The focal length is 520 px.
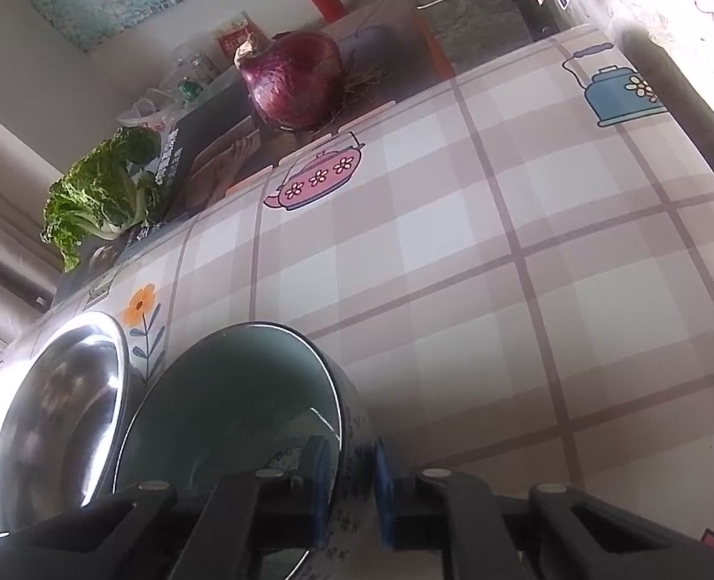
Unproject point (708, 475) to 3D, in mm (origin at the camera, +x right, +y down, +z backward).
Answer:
(112, 56, -132)

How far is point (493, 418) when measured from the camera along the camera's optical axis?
18.3cm

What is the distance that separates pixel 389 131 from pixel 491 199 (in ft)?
0.331

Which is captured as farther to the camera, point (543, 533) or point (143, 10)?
point (143, 10)

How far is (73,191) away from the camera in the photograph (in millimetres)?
508

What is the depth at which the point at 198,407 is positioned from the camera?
0.189 meters

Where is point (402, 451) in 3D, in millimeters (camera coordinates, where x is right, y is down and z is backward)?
(18, 62, -195)

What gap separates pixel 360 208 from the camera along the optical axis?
0.933 feet

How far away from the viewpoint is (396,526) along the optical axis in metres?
0.090

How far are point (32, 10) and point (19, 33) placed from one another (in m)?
0.163

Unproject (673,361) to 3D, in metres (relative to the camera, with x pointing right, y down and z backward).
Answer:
(0.110, 0.023, -0.158)

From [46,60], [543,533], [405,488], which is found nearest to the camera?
[543,533]

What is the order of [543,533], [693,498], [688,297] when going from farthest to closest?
1. [688,297]
2. [693,498]
3. [543,533]

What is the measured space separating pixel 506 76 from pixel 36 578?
0.315 metres

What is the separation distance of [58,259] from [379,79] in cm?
155.1

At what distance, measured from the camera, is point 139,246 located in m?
0.532

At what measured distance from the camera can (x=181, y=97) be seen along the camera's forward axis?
1646 mm

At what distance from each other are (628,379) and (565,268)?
0.054 metres

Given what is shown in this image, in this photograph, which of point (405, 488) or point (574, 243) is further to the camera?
point (574, 243)

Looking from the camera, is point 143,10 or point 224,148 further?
point 143,10

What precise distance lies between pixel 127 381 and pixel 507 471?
0.185 metres

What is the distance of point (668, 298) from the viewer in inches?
6.72

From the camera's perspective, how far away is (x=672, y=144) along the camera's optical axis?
0.675 feet
